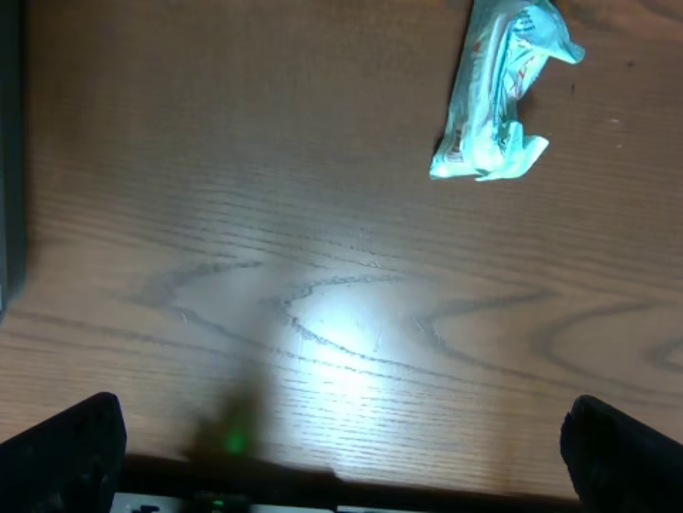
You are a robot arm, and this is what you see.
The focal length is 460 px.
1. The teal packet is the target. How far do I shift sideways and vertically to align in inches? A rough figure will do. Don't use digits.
Right: four inches and up: three inches.
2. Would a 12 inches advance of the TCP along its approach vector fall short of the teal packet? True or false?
False.
